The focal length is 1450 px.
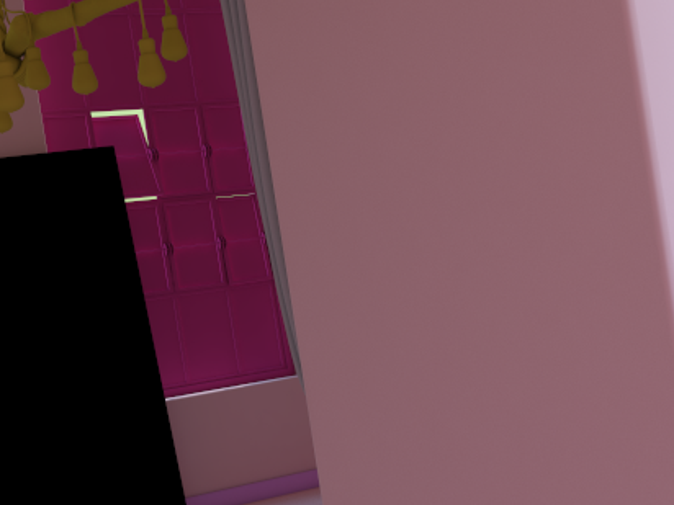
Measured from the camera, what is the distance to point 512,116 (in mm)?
3049

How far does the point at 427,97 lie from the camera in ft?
10.8

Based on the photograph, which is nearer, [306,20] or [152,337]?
[306,20]

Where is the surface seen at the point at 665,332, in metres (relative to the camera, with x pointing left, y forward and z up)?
(-0.62, 2.73, -0.15)

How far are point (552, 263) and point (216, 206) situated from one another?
628 centimetres

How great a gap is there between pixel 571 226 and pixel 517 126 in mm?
255

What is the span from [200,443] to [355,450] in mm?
5066

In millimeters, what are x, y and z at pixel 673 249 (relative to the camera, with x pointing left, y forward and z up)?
(-635, 2730, 6)

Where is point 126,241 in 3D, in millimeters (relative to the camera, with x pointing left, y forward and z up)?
(1186, 8243, 61)

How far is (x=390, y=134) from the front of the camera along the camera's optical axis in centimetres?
343

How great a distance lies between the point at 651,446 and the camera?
280 centimetres

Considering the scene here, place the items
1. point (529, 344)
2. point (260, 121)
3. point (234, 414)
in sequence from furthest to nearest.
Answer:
point (234, 414) → point (260, 121) → point (529, 344)

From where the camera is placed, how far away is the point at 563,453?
3020 mm

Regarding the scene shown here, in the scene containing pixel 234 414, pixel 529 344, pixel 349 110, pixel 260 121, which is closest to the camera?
pixel 529 344

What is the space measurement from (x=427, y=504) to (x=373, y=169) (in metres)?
0.82

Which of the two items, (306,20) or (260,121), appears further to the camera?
(260,121)

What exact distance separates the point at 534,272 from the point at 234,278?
6.18 meters

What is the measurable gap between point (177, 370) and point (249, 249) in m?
0.92

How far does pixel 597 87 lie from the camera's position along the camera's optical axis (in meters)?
2.82

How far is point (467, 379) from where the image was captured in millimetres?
3281

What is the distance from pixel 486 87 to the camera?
3112mm

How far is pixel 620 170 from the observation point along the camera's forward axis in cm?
279

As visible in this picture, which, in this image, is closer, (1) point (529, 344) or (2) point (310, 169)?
(1) point (529, 344)
